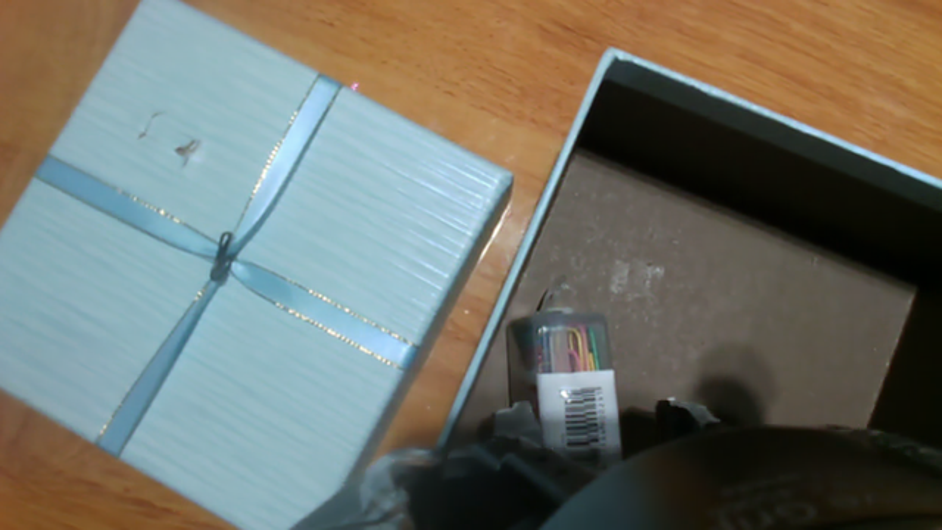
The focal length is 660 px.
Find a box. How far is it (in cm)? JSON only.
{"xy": [246, 233], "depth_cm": 23.2}
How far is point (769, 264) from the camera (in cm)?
25.7
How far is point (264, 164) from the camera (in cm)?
23.5
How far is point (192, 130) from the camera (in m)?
0.24
